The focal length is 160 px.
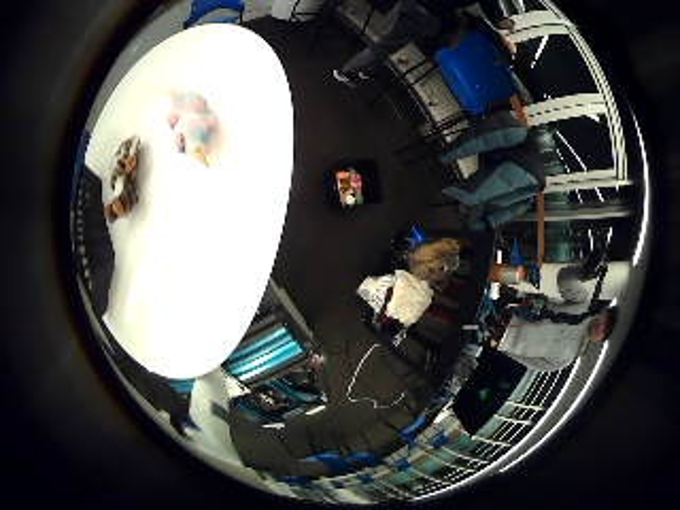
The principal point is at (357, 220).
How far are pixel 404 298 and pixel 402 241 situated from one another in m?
0.466

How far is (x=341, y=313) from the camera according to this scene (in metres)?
1.118

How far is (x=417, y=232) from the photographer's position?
3.336 feet

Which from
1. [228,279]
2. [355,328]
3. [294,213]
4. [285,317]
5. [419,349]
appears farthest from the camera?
[419,349]

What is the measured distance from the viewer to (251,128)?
239mm

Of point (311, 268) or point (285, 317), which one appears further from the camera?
point (311, 268)

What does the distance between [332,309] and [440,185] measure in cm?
172.0

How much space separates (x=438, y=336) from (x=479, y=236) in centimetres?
142.0

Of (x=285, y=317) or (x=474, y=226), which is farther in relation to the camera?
(x=474, y=226)

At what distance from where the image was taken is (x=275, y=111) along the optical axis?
0.259m

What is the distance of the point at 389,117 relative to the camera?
57.36 inches

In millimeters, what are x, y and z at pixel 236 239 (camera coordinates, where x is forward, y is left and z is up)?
(229, 213, -37)

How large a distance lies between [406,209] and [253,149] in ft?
4.516

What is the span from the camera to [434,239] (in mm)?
993

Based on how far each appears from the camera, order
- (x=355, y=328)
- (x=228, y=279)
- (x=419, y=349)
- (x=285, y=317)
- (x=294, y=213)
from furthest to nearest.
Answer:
(x=419, y=349) → (x=355, y=328) → (x=294, y=213) → (x=285, y=317) → (x=228, y=279)

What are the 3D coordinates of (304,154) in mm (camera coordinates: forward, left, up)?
(1057, 400, 452)

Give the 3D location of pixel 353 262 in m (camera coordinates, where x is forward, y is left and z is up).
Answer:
(1.190, 0.054, -0.344)

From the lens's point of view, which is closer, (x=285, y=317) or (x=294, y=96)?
(x=285, y=317)

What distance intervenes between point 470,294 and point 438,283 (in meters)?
0.555

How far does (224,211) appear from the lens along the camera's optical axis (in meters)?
0.219

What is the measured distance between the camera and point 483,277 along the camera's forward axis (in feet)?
1.861

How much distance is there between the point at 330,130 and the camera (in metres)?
1.151

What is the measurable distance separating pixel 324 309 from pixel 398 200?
109.3 cm
